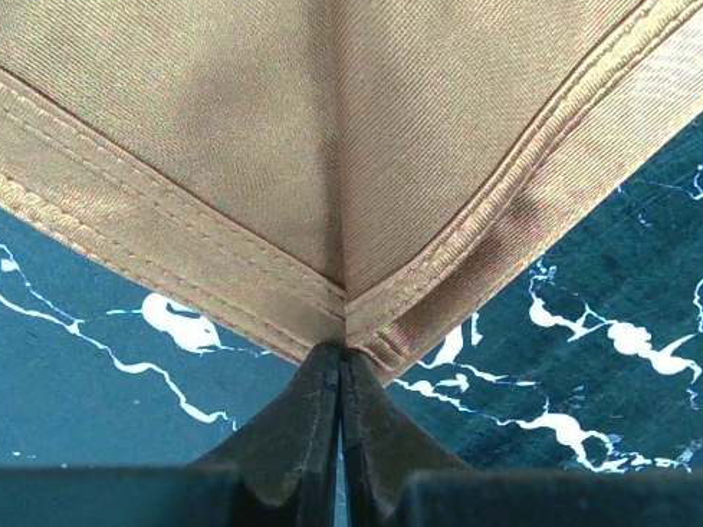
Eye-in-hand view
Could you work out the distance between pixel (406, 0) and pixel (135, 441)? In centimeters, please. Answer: roughly 13cm
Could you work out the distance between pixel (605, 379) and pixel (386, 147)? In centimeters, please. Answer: roughly 9cm
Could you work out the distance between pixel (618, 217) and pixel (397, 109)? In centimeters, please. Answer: roughly 6cm
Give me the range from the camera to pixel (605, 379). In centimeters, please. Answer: roughly 16cm
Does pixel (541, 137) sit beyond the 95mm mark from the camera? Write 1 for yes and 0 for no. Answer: 1
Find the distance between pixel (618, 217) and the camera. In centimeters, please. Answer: roughly 14cm
